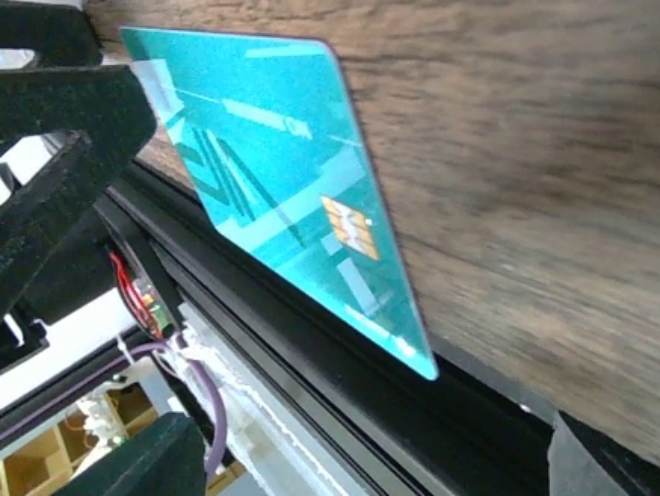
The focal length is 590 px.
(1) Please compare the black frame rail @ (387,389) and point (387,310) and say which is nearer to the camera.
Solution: Point (387,310).
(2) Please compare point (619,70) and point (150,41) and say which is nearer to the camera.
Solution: Point (619,70).
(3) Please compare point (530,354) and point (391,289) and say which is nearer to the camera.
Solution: Point (530,354).
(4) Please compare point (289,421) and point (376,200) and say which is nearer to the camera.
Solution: Point (376,200).
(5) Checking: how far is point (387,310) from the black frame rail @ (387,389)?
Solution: 5.0 centimeters.
